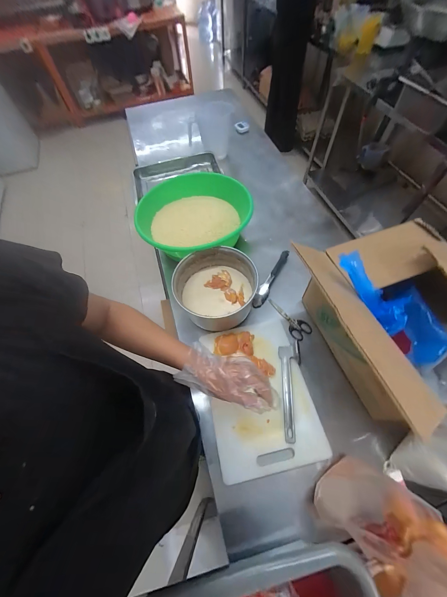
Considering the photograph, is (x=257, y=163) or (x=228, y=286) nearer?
(x=228, y=286)

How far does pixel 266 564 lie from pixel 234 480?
177 mm

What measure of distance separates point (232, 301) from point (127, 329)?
33.9 cm

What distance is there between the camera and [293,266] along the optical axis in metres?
0.78

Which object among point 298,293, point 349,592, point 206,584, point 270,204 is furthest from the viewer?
point 270,204

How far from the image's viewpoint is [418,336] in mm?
500

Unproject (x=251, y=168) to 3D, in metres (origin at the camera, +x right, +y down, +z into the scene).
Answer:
(0.132, -0.616, 1.092)

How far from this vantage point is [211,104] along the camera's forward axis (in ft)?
3.42

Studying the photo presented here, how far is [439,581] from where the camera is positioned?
22.2cm

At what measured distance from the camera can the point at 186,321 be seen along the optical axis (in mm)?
705

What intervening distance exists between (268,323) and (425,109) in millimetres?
1486

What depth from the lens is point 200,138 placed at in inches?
48.50

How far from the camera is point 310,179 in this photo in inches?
88.10

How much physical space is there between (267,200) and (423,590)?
3.623 ft

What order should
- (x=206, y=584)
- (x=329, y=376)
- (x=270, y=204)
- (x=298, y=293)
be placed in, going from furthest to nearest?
(x=270, y=204)
(x=298, y=293)
(x=329, y=376)
(x=206, y=584)

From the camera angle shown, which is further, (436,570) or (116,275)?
(116,275)

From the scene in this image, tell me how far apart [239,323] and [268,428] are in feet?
0.89

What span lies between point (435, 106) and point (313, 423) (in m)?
1.64

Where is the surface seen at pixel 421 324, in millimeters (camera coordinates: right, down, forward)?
(422, 56, 493)

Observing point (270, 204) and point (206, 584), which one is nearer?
point (206, 584)

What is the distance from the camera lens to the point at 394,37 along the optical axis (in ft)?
5.80

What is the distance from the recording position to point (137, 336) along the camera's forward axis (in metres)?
0.42

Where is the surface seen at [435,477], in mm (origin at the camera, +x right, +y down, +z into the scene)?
(383, 322, 417)
